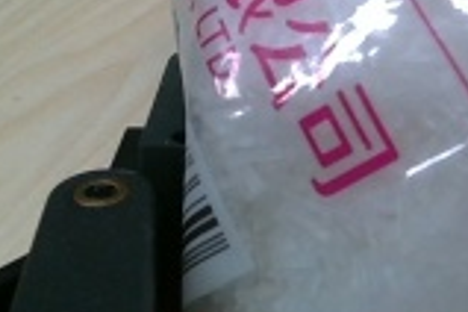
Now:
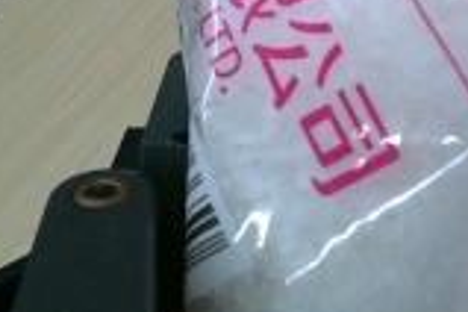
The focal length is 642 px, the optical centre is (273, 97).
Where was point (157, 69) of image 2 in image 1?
out of view
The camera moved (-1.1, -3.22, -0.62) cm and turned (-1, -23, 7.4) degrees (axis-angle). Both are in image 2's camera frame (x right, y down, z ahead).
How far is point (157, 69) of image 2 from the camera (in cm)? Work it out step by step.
In image 1: out of view, so can't triangulate
Estimated depth ≈ 32.6 cm
